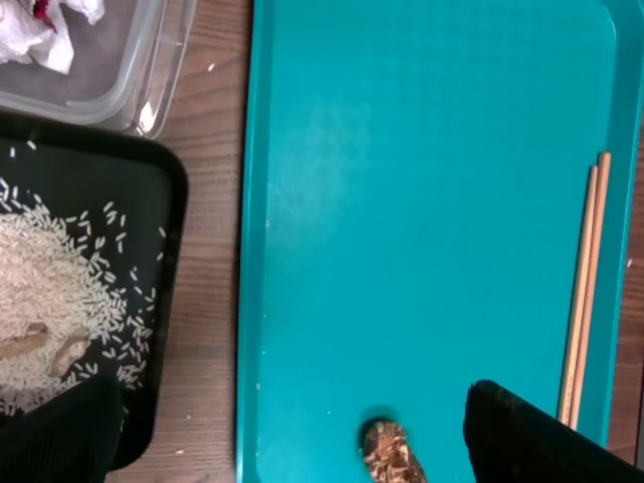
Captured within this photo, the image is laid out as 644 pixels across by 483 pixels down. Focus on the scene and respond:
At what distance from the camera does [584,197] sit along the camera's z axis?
0.362 metres

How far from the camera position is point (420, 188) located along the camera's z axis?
318 mm

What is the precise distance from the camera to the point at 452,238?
1.080 ft

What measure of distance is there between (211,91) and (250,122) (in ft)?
0.106

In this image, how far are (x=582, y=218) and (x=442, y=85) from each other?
0.161 metres

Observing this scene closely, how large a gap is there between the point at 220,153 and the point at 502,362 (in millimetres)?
267

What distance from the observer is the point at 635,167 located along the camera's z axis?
1.172ft

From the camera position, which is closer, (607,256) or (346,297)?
(346,297)

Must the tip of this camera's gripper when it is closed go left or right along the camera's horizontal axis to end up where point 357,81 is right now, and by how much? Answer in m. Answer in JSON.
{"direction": "right", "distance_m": 0.031}

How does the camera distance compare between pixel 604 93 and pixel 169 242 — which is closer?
pixel 169 242

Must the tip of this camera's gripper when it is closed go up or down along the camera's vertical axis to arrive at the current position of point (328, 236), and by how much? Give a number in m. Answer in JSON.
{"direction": "up", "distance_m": 0.037}

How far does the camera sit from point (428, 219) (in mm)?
322

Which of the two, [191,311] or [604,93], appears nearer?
[191,311]

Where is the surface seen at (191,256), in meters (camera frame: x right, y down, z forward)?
(-0.085, 0.010, 0.277)

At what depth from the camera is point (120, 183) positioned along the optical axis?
25.8 centimetres

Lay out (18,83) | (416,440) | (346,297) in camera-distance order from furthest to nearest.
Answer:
1. (416,440)
2. (346,297)
3. (18,83)

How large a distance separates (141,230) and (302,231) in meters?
0.103

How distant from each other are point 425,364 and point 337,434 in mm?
83

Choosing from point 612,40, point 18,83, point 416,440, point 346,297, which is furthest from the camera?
point 612,40

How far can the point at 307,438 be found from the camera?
0.308m

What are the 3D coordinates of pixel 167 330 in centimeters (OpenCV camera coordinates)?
(-9.8, 5.7, 27.0)

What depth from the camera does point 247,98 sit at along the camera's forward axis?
0.279 m

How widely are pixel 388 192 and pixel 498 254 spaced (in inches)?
4.07

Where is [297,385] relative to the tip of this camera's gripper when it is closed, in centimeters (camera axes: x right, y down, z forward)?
(-1.1, 6.6, 20.8)

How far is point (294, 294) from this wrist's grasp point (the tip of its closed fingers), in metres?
0.203

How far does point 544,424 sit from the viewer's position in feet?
0.243

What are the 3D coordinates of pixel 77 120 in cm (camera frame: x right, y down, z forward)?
(-14.3, -7.1, 24.4)
